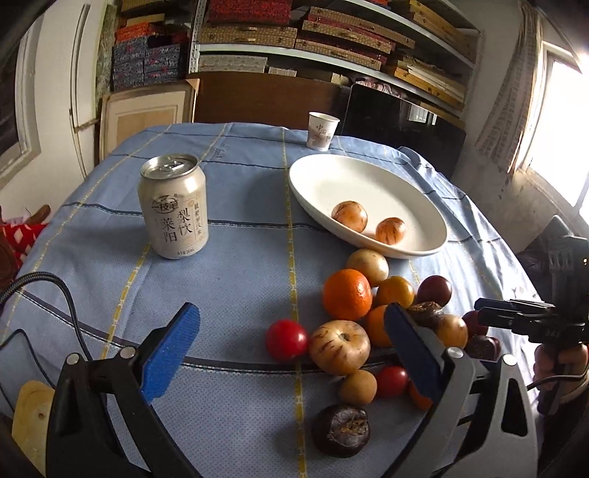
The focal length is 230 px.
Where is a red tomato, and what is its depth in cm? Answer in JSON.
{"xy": [286, 339], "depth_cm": 14.6}
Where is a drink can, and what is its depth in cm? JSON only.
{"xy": [173, 206], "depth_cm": 16.5}
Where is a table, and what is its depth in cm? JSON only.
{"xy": [239, 279], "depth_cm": 20.7}
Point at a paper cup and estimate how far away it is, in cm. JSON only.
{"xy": [322, 131], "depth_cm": 47.1}
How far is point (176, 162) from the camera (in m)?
0.175
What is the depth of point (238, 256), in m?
0.227
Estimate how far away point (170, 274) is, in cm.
19.3
